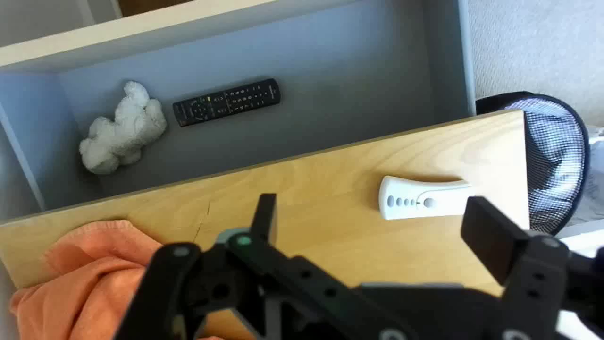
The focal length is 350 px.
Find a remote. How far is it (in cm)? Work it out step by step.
Pixel: (206, 107)
Opposite edges: (175, 115), (279, 89)
Apparent size = sqrt((279 - 175)^2 + (115 - 89)^2) = 107 px
Actual size: about 21.1 cm
Depth = focal length * actual size / apparent size = 350 * 21.1 / 107 = 69.0 cm
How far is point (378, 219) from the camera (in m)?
0.52
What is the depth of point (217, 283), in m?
0.11
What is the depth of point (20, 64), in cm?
52.5
